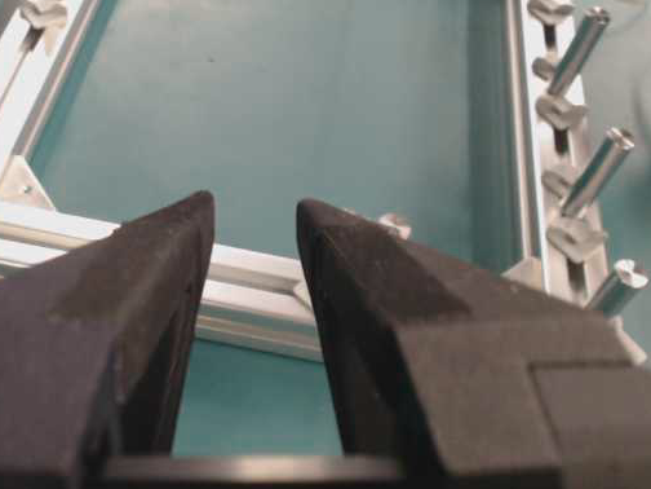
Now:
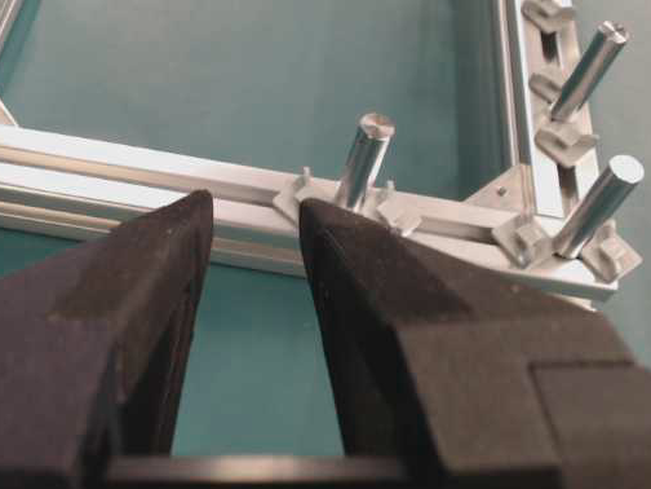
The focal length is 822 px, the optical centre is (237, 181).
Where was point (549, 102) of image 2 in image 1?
[560, 198]
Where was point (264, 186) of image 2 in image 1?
[284, 274]
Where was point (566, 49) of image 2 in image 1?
[577, 146]
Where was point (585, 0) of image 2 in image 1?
[597, 93]
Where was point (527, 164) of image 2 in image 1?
[538, 258]
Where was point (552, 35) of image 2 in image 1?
[564, 131]
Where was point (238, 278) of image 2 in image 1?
[258, 362]
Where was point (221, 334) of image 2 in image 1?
[240, 416]
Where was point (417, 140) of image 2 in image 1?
[433, 229]
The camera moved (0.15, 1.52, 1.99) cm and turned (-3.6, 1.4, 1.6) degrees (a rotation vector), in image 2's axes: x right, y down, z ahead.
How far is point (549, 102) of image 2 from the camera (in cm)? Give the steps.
Same point in image 1: (560, 198)
Lens distortion: small
Corrected for the turn = (560, 198) rotated by (3.6, -1.4, -1.6) degrees = (537, 138)
Shift in y = 138 - 102 = 36 px
Pixels from centre = 138 - 181 = -43 px
Depth = (focal length * move down - pixels from centre * move ahead) / shift = (822 * 1.52 - (-43) * 1.99) / 36 = (1249.44 - (-85.57)) / 36 = 1335.01 / 36 = 37.1 cm
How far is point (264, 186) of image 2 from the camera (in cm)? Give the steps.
Same point in image 1: (284, 274)
Lens distortion: small
Corrected for the turn = (284, 274) rotated by (3.6, -1.4, -1.6) degrees = (266, 221)
Shift in y = 221 - 186 = 35 px
Pixels from centre = 221 - 181 = 40 px
Depth = (focal length * move down - pixels from centre * move ahead) / shift = (822 * 1.52 - 40 * 1.99) / 35 = (1249.44 - 79.6) / 35 = 1169.84 / 35 = 33.4 cm
